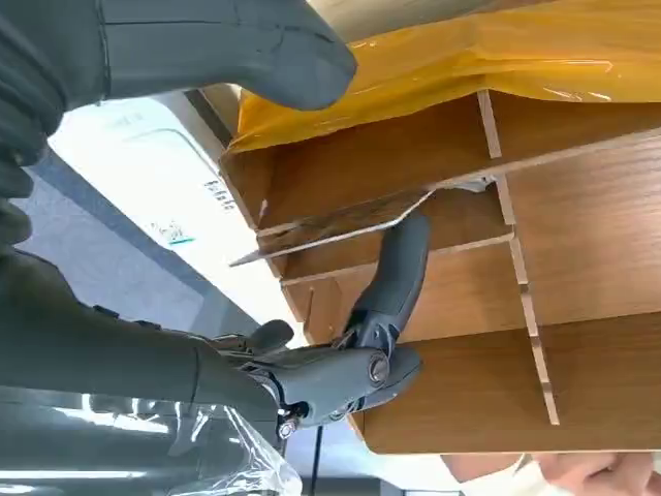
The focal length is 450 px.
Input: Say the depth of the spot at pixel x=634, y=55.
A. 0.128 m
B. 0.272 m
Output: A
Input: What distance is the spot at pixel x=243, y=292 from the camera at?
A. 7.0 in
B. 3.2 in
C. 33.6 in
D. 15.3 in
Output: D
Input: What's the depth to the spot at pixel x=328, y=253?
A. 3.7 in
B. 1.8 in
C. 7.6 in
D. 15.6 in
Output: C
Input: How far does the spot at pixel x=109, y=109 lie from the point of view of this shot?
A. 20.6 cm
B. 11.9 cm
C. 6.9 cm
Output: A
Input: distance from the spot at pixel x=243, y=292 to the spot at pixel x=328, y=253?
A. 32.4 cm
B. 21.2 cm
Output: B
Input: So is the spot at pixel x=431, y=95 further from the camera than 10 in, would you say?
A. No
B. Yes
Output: A
